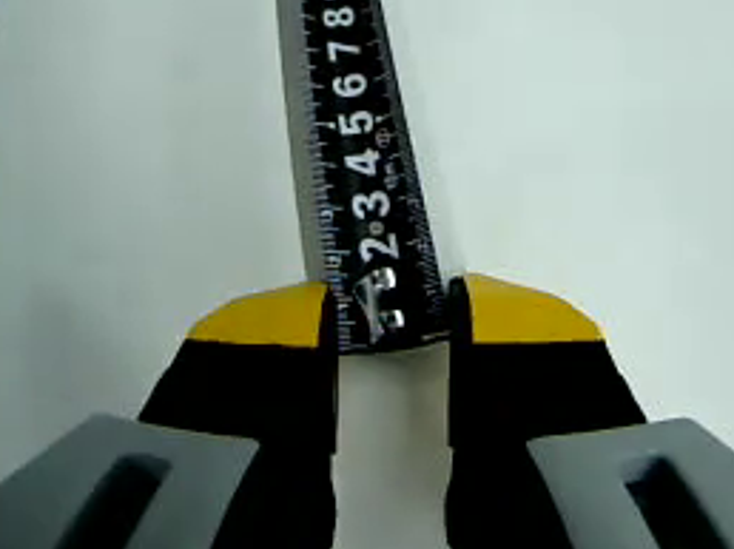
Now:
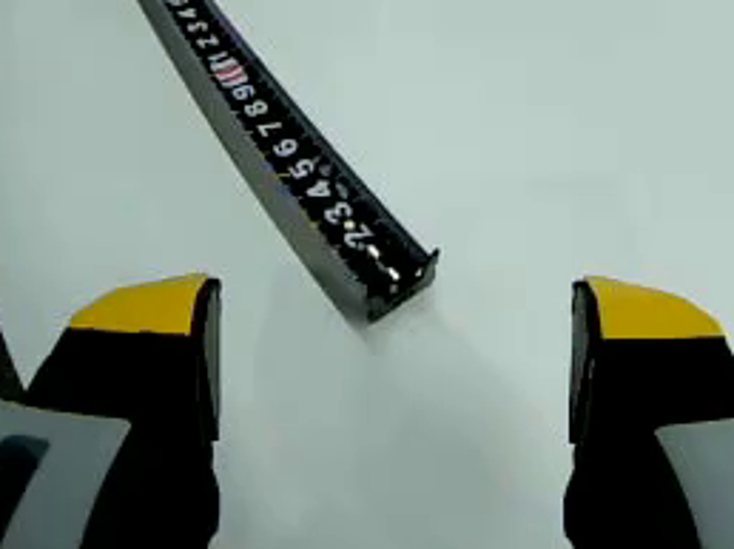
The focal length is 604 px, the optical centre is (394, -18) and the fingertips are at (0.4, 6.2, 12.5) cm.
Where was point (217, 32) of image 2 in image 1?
out of view
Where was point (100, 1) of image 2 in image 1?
out of view
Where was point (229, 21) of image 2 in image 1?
out of view
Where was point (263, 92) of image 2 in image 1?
out of view
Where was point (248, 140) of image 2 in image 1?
[306, 60]
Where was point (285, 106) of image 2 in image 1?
[375, 28]
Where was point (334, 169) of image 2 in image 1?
[394, 142]
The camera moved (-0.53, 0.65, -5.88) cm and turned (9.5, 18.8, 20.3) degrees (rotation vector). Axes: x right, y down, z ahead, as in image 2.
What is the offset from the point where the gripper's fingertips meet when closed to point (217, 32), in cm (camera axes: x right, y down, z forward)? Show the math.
Same point in image 1: out of view, so can't triangulate
Depth by eye ≈ 22.3 cm
Right of the camera ≈ -6.7 cm
Down from the camera ≈ 1.9 cm
Offset = (right, down, depth) − fingertips = (-6.7, 1.9, 22.3) − (0.4, 6.2, 12.5) = (-7.1, -4.3, 9.8) cm
Would the fingertips close on that exact spot? no
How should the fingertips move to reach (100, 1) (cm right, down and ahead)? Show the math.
Same point in image 1: out of view, so can't triangulate
Depth by eye ≈ 24.5 cm
Right of the camera ≈ -13.0 cm
Down from the camera ≈ 0.8 cm
Offset = (right, down, depth) − fingertips = (-13.0, 0.8, 24.5) − (0.4, 6.2, 12.5) = (-13.4, -5.4, 12.0) cm
Would the fingertips close on that exact spot? no
